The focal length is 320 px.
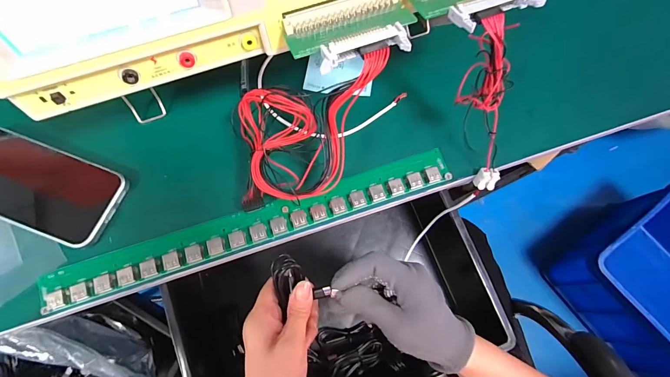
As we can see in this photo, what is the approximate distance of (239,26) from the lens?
242mm

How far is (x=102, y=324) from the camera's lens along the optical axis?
1.554 ft

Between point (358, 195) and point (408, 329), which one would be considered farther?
point (358, 195)

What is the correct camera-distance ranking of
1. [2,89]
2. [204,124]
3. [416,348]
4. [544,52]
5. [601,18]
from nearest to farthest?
1. [2,89]
2. [416,348]
3. [204,124]
4. [601,18]
5. [544,52]

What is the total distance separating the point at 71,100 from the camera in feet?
0.801

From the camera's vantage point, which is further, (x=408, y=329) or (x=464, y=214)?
(x=464, y=214)

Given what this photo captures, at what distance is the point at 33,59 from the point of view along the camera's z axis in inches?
8.44

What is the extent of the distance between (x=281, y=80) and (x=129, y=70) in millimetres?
157

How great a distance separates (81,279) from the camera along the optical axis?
0.962 ft

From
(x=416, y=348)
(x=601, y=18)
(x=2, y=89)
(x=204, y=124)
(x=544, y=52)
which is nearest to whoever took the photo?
(x=2, y=89)

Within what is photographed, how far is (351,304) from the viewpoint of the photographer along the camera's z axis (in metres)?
0.282

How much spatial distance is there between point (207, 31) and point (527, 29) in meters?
1.436

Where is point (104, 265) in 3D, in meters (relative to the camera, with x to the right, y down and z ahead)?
(-0.214, 0.071, 0.300)

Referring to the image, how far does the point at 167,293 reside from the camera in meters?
0.365

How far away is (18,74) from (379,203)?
11.32 inches

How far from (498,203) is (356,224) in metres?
0.846

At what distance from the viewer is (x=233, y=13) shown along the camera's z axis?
230 mm

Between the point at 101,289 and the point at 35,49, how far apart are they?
195mm

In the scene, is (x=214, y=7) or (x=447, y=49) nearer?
(x=214, y=7)

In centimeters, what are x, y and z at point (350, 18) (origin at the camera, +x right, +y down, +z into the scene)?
(1.2, -13.3, 25.3)

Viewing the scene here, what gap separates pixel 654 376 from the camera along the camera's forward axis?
94.0 centimetres

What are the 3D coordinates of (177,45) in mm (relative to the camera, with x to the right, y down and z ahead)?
(-118, -107, 242)

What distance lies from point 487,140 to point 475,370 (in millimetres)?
211
